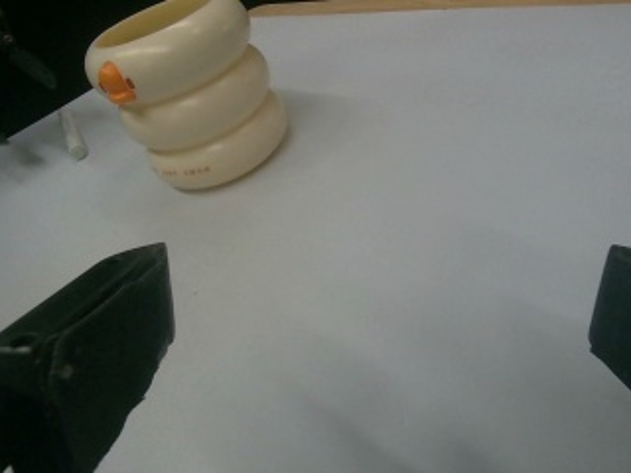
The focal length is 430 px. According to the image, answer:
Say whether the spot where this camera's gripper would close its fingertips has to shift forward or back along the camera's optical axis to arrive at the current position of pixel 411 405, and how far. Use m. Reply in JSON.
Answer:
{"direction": "forward", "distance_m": 0.037}

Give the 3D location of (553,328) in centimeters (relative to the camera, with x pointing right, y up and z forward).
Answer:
(8.6, -3.3, 15.1)

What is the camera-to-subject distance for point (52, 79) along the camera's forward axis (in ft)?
1.345

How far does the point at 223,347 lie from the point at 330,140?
159 millimetres

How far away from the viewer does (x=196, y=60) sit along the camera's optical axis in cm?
23.5

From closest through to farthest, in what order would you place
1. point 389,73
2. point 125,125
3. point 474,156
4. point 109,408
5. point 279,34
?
point 109,408
point 474,156
point 125,125
point 389,73
point 279,34

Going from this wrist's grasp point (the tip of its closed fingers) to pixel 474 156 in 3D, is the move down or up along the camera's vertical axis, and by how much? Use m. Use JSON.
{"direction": "up", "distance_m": 0.051}

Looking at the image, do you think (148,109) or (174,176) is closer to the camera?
(148,109)

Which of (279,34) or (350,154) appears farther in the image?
(279,34)

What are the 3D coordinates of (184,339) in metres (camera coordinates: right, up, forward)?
(-0.062, -0.049, 0.205)

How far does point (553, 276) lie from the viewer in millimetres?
165

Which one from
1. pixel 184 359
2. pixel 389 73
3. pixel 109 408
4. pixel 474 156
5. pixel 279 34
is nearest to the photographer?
pixel 109 408

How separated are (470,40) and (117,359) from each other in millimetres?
353

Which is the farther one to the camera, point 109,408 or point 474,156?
point 474,156

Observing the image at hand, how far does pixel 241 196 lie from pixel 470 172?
140 millimetres

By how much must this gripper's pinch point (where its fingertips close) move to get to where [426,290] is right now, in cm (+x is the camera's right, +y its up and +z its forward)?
(3.3, -1.7, 6.8)

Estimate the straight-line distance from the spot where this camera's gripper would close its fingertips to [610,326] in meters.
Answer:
0.054

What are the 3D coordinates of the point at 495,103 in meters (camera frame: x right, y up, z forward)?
(0.113, 0.083, 0.261)

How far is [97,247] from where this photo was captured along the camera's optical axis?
288mm

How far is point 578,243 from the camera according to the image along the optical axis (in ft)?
0.564

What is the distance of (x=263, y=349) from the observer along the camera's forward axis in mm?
187

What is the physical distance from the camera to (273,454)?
153 mm

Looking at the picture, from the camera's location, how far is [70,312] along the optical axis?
6.4 cm

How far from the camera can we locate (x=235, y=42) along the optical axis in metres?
0.246

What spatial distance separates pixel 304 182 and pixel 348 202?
0.128ft

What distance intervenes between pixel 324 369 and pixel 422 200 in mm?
102

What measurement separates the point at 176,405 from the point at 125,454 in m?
0.025
